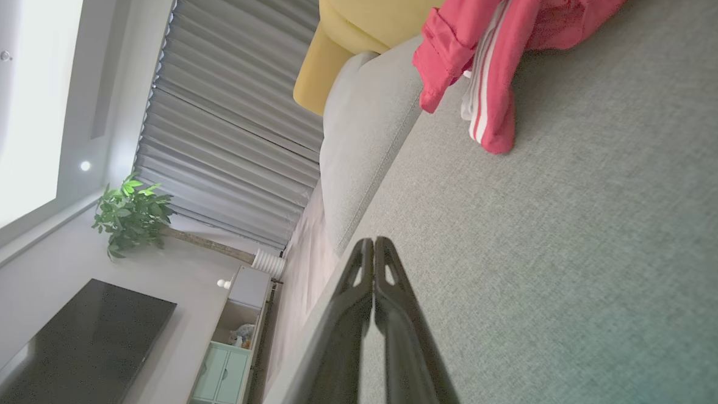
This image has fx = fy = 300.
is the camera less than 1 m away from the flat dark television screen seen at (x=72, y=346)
no
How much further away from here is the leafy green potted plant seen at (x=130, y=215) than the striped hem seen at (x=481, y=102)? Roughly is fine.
2.7 m
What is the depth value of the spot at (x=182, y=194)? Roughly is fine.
3.8 m
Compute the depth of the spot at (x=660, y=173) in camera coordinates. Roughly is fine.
0.1 m
